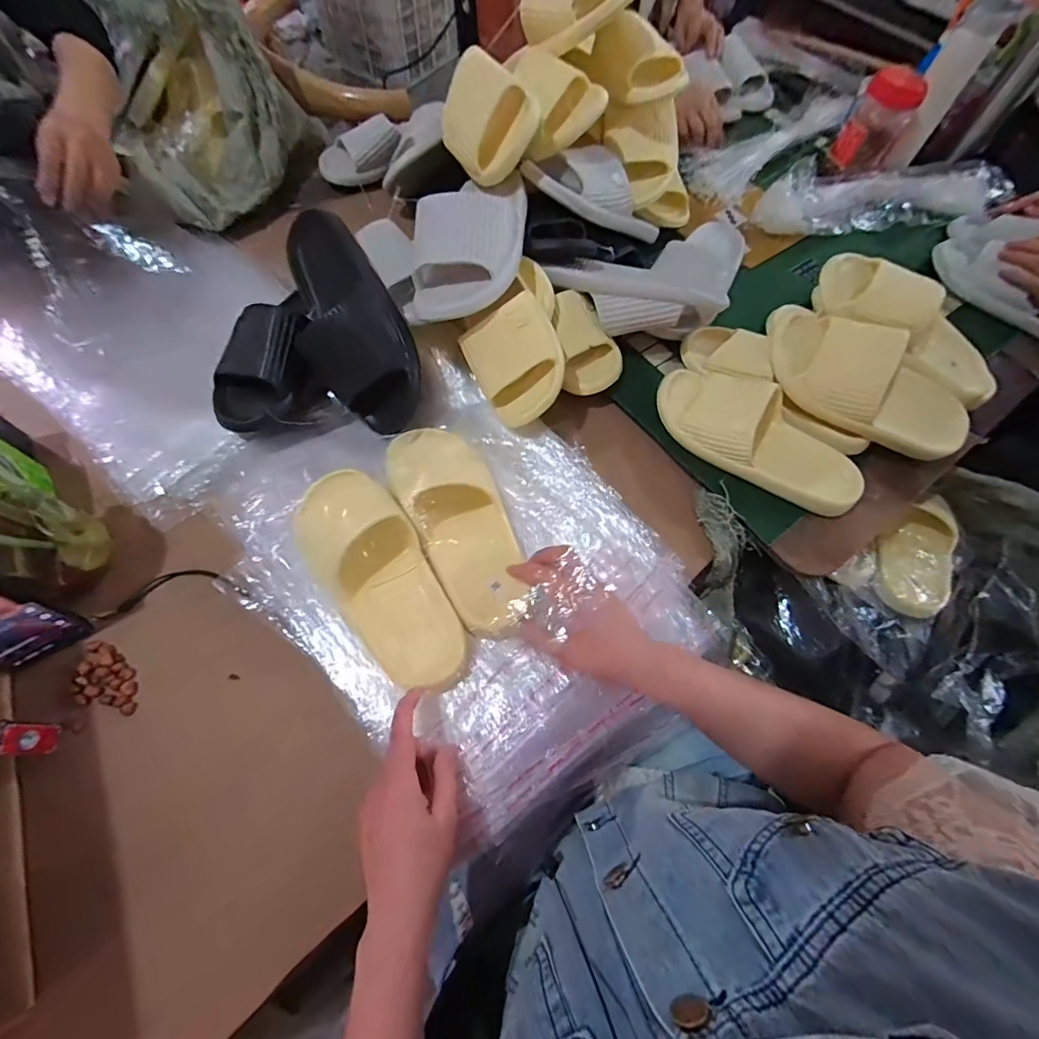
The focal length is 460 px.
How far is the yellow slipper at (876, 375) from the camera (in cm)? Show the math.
Edges: (768, 337), (970, 420)
Real size across the line of sight ≈ 26.0 cm
Size in pixels = √((970 - 768)² + (420 - 337)²) = 218 px
Distance from the camera = focal length × real size / size in pixels = 460 × 26.0 / 218 = 54.9 cm
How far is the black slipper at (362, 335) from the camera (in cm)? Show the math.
Edges: (289, 229), (409, 425)
Real size across the line of sight ≈ 25.9 cm
Size in pixels = √((409 - 289)² + (425 - 229)²) = 230 px
Distance from the camera = focal length × real size / size in pixels = 460 × 25.9 / 230 = 51.8 cm
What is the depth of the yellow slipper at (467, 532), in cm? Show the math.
Edges: (408, 431), (513, 625)
Real size across the line of sight ≈ 22.7 cm
Size in pixels = √((513 - 408)² + (625 - 431)²) = 221 px
Distance from the camera = focal length × real size / size in pixels = 460 × 22.7 / 221 = 47.2 cm
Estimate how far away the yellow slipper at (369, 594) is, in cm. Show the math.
Edges: (317, 480), (452, 684)
Real size across the line of sight ≈ 23.7 cm
Size in pixels = √((452 - 317)² + (684 - 480)²) = 245 px
Distance from the camera = focal length × real size / size in pixels = 460 × 23.7 / 245 = 44.5 cm
